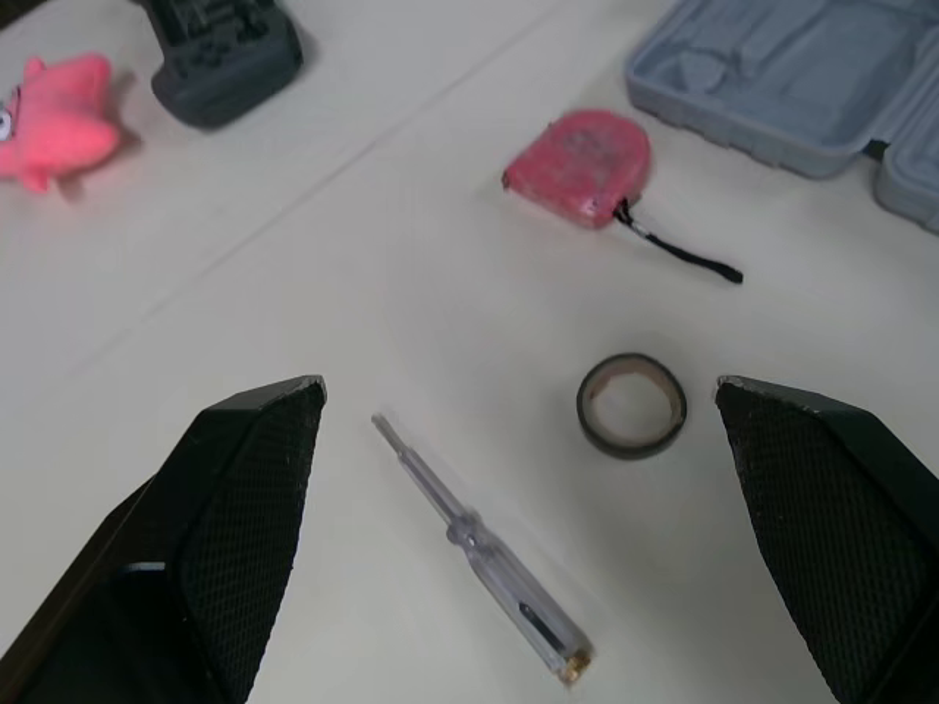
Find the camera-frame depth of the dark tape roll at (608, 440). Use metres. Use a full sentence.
The depth of the dark tape roll at (608, 440) is 0.232 m.

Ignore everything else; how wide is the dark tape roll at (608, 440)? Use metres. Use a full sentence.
The dark tape roll at (608, 440) is roughly 0.042 m across.

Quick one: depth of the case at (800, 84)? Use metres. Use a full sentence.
Seen from the camera, the case at (800, 84) lies at a depth of 0.280 m.

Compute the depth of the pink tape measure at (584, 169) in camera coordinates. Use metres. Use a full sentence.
The camera is separated from the pink tape measure at (584, 169) by 0.275 m.

